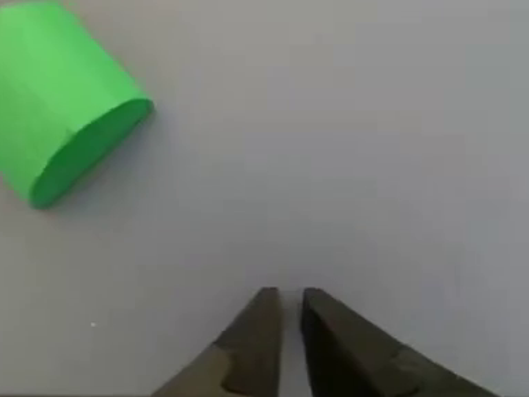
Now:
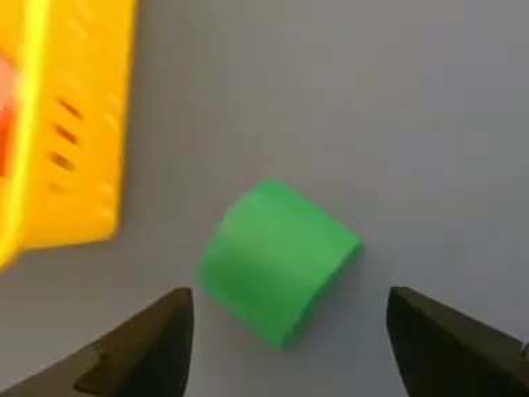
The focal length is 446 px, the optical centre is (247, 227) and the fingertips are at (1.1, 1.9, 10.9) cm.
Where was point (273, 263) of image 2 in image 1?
[22, 91]
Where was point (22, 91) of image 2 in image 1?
out of view
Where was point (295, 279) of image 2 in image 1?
[49, 114]
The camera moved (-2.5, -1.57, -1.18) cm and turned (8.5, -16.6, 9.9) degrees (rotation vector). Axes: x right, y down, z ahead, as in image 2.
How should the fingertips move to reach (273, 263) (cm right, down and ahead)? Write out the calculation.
Same point in image 1: (22, 91)
Lens distortion: small
Corrected for the turn = (22, 91) rotated by (-8.5, 16.6, -9.9) degrees = (159, 195)
Disparity in x = 159 - 273 = -114 px
Pixels from centre = 159 - 247 = -88 px
Depth = (focal length * move right - pixels from centre * move ahead) / disparity = (446 * (-2.5) - (-88) * (-1.18)) / (-114) = (-1115 - 103.84) / (-114) = -1218.84 / (-114) = 10.7 cm
Right of the camera = (x - centre x) * depth / focal length = (273 - 247) * 10.7 / 446 = 0.6 cm
Down from the camera = (y - centre y) * depth / focal length = (263 - 227) * 10.7 / 446 = 0.9 cm
From the fingertips = (right, down, depth) - fingertips = (0.6, 0.9, 10.7) - (1.1, 1.9, 10.9) = (-0.5, -1.0, -0.2) cm
Between the fingers? yes
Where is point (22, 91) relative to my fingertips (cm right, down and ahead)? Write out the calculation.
Same point in image 1: out of view, so can't triangulate
Estimated depth ≈ 8.9 cm
Right of the camera = (x - centre x) * depth / focal length = (22 - 247) * 8.9 / 446 = -4.5 cm
Down from the camera = (y - centre y) * depth / focal length = (91 - 227) * 8.9 / 446 = -2.7 cm
From the fingertips = (right, down, depth) - fingertips = (-4.5, -2.7, 8.9) - (1.1, 1.9, 10.9) = (-5.6, -4.6, -2.0) cm
Between the fingers? no
